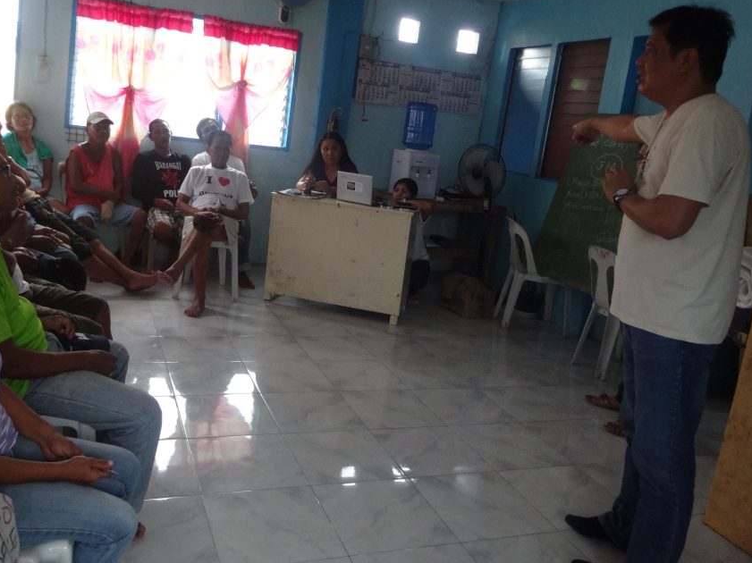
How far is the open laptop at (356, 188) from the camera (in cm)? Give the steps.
Opposite edges: (336, 188), (372, 188)
True span ≈ 24.5 cm
Apparent span = 372 − 336 = 36 px
Focal length ≈ 620 px
Distance = focal length × true span ÷ apparent span = 620 × 24.5 ÷ 36 = 421.9 cm
